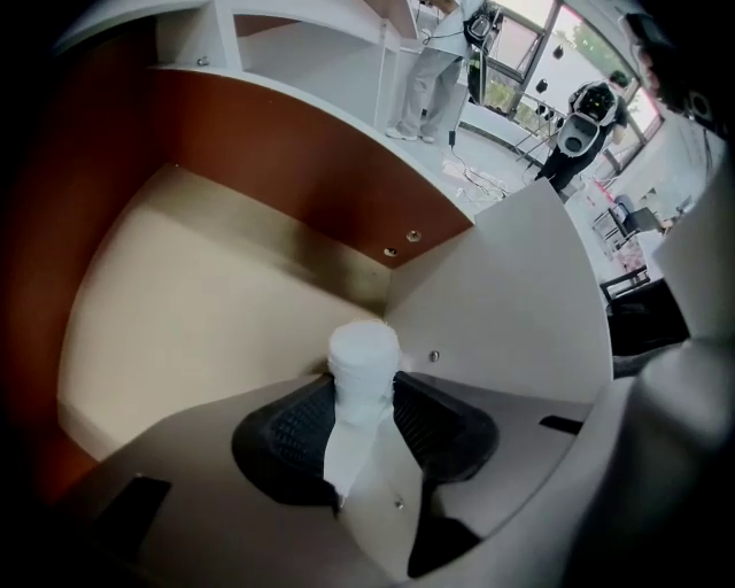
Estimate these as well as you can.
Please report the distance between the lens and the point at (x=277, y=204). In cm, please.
12.8 cm
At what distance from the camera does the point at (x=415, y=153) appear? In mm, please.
1137 mm
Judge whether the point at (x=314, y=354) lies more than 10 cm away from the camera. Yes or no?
yes
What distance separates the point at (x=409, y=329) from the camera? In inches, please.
5.3 in
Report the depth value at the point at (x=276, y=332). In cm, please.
12.1 cm
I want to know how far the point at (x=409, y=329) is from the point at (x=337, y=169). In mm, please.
125 mm
